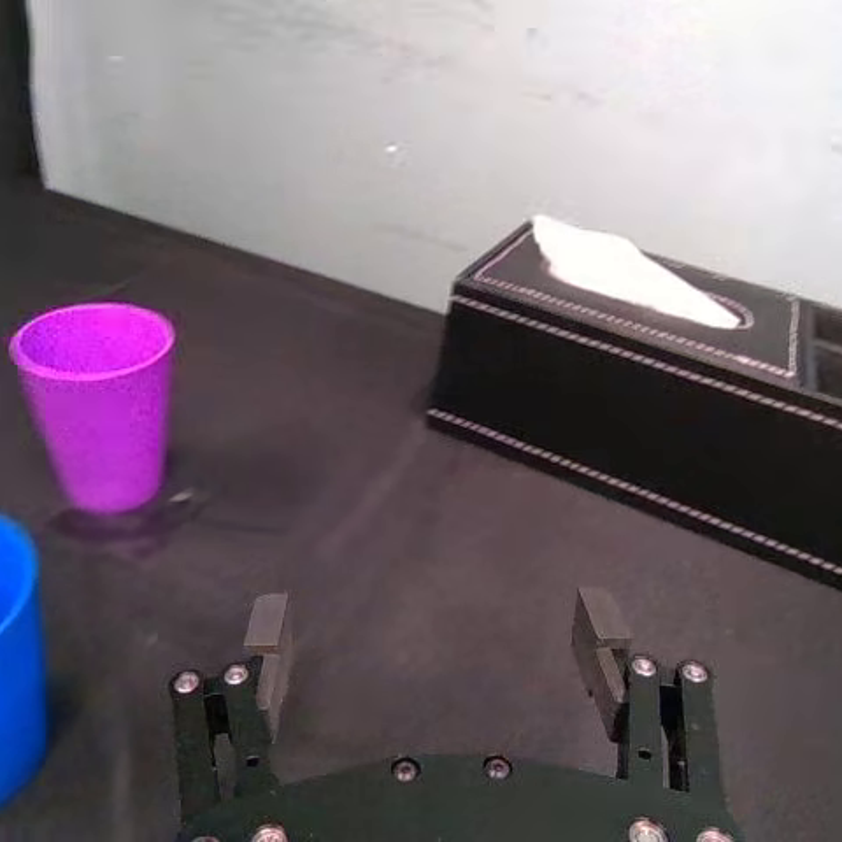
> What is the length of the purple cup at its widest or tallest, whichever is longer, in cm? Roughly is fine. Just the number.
10
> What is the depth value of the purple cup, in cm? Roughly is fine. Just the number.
33
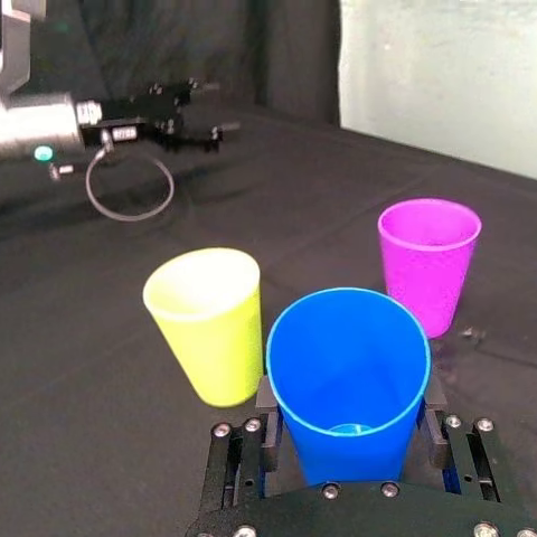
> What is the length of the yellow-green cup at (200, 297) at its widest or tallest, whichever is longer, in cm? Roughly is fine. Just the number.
9
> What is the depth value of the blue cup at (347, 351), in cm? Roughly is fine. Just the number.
19
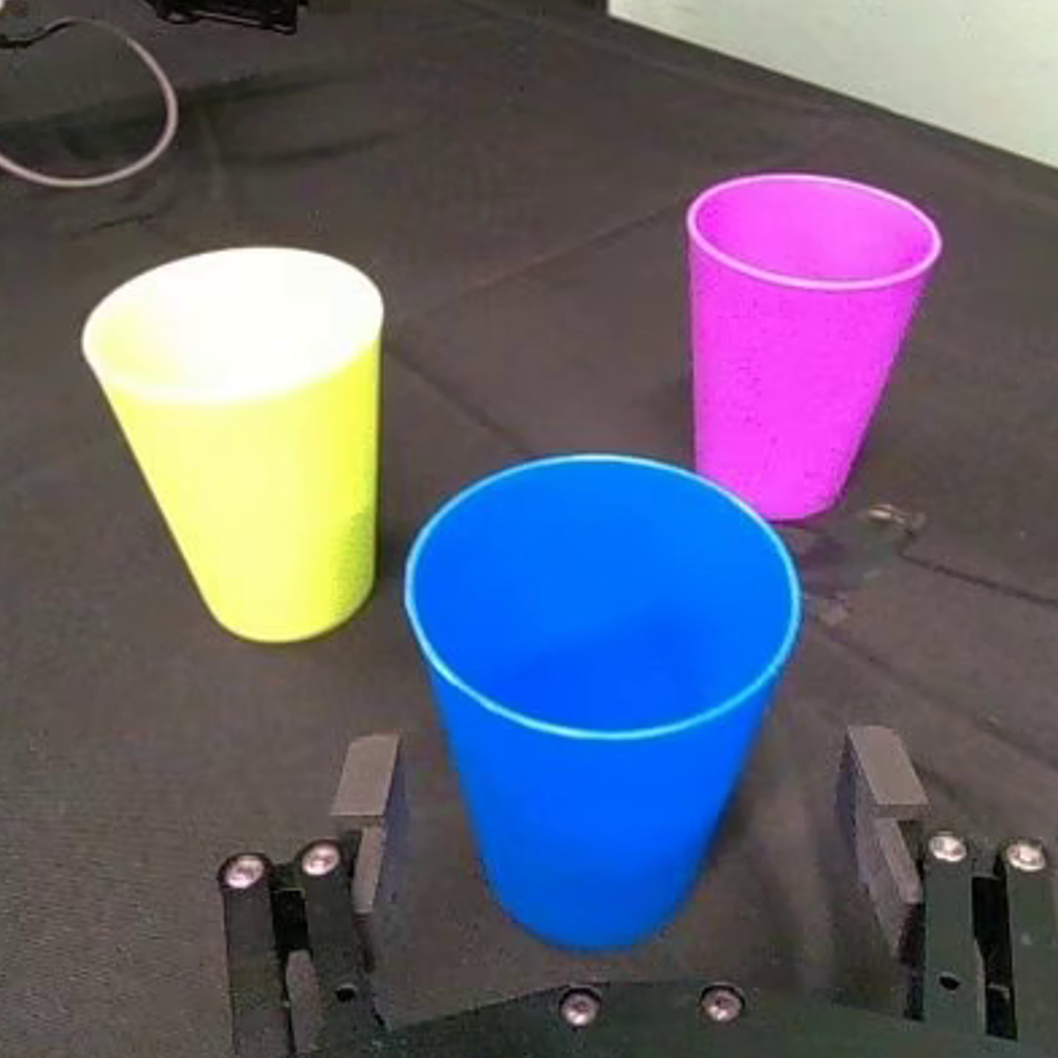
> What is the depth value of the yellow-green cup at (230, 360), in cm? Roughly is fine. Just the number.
26
